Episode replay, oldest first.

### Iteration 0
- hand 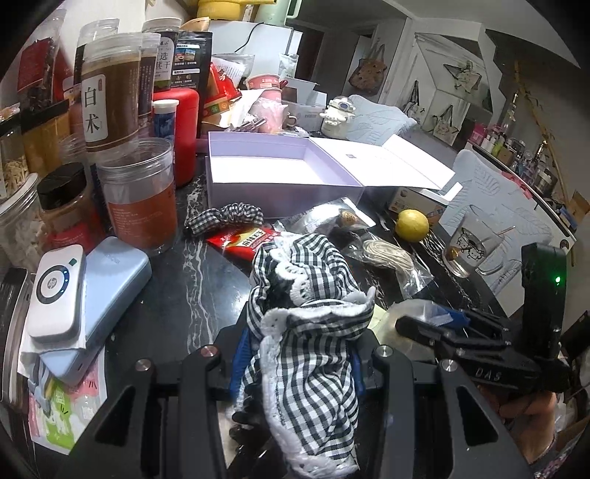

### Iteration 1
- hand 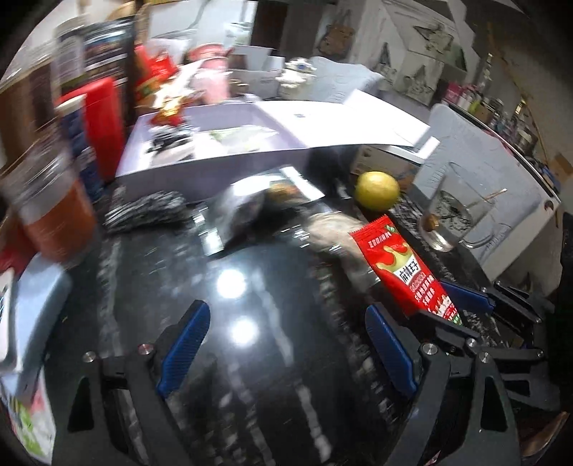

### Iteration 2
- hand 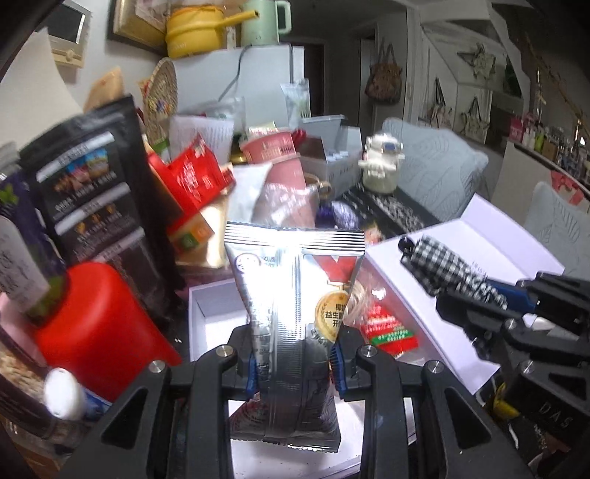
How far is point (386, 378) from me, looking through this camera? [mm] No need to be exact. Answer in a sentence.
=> The distance between the lens and point (386, 378) is 62 mm.
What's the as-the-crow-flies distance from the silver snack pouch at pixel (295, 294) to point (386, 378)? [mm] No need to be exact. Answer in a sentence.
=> As the crow flies, the silver snack pouch at pixel (295, 294) to point (386, 378) is 46 mm.
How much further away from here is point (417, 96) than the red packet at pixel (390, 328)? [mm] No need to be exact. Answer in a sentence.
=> The front-to-back separation from the red packet at pixel (390, 328) back to point (417, 96) is 1110 mm.
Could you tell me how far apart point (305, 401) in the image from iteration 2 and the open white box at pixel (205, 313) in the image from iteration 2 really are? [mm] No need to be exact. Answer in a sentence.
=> The real-world distance between point (305, 401) in the image from iteration 2 and the open white box at pixel (205, 313) in the image from iteration 2 is approximately 220 mm.
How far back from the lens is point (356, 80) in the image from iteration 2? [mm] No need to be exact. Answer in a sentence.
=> The scene depth at point (356, 80) in the image from iteration 2 is 2297 mm.
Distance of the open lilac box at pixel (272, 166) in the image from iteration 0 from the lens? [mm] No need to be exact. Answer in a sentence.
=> The camera is separated from the open lilac box at pixel (272, 166) in the image from iteration 0 by 436 mm.
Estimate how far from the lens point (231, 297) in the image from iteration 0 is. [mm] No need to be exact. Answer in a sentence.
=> The scene depth at point (231, 297) in the image from iteration 0 is 210 mm.
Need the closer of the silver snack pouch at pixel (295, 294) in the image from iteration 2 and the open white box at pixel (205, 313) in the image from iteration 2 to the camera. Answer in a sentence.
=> Looking at the silver snack pouch at pixel (295, 294) in the image from iteration 2 and the open white box at pixel (205, 313) in the image from iteration 2, what sits nearer the lens is the silver snack pouch.
